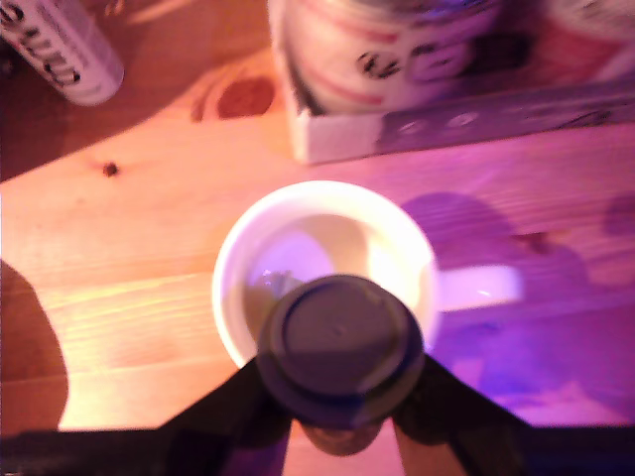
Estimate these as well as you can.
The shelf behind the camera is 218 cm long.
<question>Pick the nearer of the tabletop at [149, 259] and the dark capsule at [341, 350].</question>
<answer>the dark capsule</answer>
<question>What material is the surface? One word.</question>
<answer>Wood</answer>
<question>At what distance from the camera does the coffee cup at [317, 238] appear?</question>
<answer>approximately 0.21 m</answer>
<question>which is nearer, pixel [339, 18] or pixel [142, 76]</question>
<answer>pixel [339, 18]</answer>
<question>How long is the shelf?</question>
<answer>218 cm</answer>
<question>Tell me the distance from the viewpoint to pixel [169, 68].</question>
<answer>approximately 0.29 m</answer>
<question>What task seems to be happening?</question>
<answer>Moving a dark round object over a mug</answer>
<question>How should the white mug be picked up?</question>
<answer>Gently, by its handle</answer>
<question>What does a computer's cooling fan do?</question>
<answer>It moves air to carry heat away from the computer's parts.</answer>
